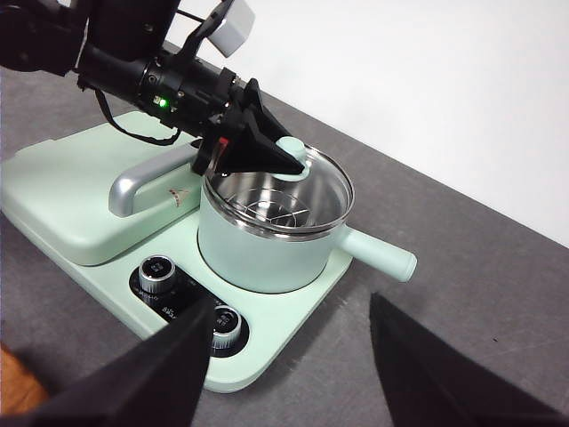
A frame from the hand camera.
Operator: The lid at pixel (276, 202) — depth? Roughly is fine.
Robot: 47 cm
Operator: How far apart sideways are the gripper tips and the lid at pixel (276, 202), and in what direction? Roughly is fine.
Robot: left: 2 cm
